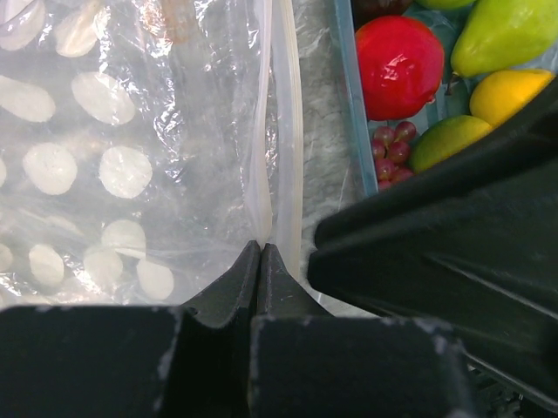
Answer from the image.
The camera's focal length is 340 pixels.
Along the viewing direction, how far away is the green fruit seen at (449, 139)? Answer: Somewhere near 10.5 inches.
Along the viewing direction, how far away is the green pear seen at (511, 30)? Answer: Somewhere near 10.9 inches.
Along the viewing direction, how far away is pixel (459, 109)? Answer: Somewhere near 13.2 inches.
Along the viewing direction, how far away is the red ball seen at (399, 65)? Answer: Somewhere near 9.3 inches.
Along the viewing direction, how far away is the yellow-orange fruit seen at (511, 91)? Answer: Somewhere near 11.4 inches.
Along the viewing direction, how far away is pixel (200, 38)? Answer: Somewhere near 9.6 inches.
